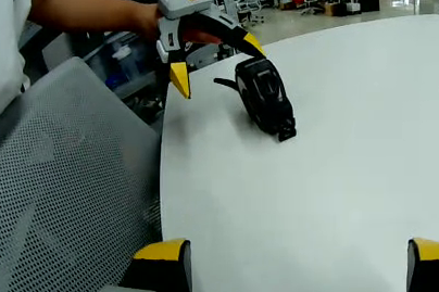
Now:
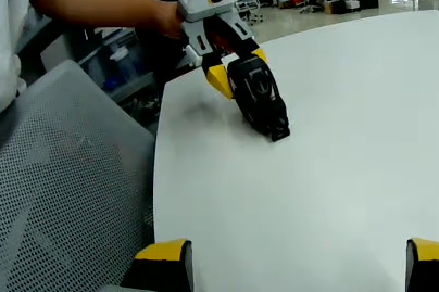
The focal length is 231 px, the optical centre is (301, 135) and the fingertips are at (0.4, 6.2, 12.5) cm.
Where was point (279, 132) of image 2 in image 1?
[286, 132]
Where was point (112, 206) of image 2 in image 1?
[117, 204]
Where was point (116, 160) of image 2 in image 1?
[121, 157]
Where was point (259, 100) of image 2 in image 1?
[267, 101]
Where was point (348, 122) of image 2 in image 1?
[352, 123]
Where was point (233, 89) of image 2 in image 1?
[241, 90]
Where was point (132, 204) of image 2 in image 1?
[136, 202]
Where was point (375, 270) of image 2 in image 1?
[373, 274]
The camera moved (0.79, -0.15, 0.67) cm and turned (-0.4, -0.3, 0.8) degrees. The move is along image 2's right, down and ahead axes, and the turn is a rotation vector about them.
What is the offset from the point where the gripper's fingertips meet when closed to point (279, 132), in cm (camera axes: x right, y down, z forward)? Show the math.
Match in image 1: (286, 132)
Lens distortion: small
With the camera's turn undone = (286, 132) rotated by (0.4, 0.3, -0.8) degrees = (287, 131)
Disparity in x = 287 - 279 = 8 px, too small to triangulate
Estimated depth ≈ 26.2 cm
Right of the camera = (x - centre x) · depth / focal length = (279 - 301) · 26.2 / 231 = -2.5 cm
Down from the camera = (y - centre y) · depth / focal length = (132 - 135) · 26.2 / 231 = -0.3 cm
Offset = (right, down, depth) - fingertips = (-2.5, -0.3, 26.2) - (0.4, 6.2, 12.5) = (-2.9, -6.5, 13.7) cm
Between the fingers? no
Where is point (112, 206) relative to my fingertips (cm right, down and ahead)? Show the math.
Match in image 1: (117, 204)
Lens distortion: too large to triangulate
Estimated depth ≈ 17.7 cm
Right of the camera ≈ -20.3 cm
Down from the camera ≈ 7.7 cm
Offset = (right, down, depth) - fingertips = (-20.3, 7.7, 17.7) - (0.4, 6.2, 12.5) = (-20.7, 1.5, 5.2) cm
Between the fingers? no
